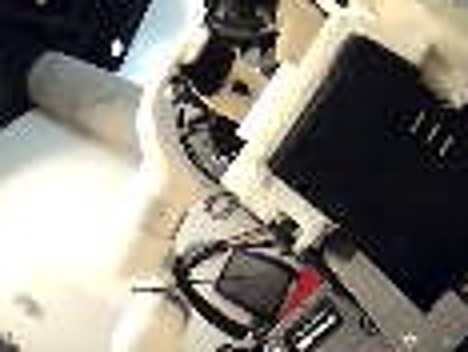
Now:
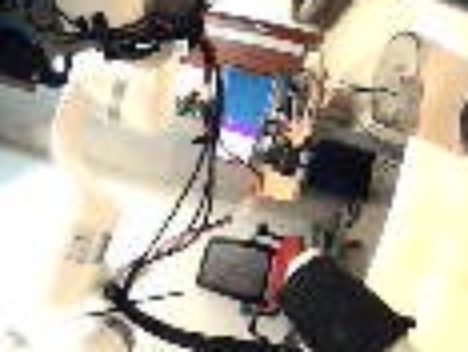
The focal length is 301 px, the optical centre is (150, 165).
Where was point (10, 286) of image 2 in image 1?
[35, 254]
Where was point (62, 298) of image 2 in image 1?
[137, 278]
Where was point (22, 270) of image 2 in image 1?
[49, 241]
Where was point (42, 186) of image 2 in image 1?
[81, 164]
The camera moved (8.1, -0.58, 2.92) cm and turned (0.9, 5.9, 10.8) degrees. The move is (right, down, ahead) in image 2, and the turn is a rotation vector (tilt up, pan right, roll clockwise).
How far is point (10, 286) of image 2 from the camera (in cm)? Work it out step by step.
Same point in image 1: (35, 254)
Lens distortion: too large to triangulate
Estimated depth ≈ 181.1 cm
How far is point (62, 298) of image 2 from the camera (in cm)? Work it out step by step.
Same point in image 1: (137, 278)
Lens distortion: too large to triangulate
Estimated depth ≈ 34.4 cm
